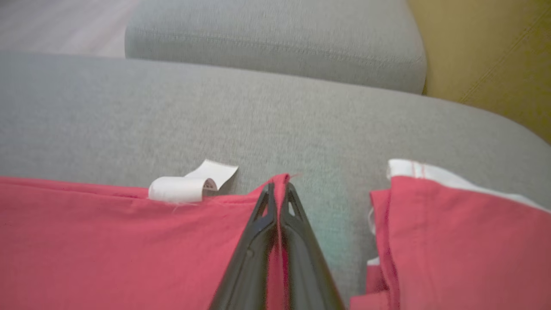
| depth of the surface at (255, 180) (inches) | 5.8 |
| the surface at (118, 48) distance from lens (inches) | 34.1 |
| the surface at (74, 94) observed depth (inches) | 7.4 |
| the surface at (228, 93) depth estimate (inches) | 8.1 |
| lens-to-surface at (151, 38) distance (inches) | 13.4 |
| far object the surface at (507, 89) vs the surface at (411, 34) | surface at (411, 34) |
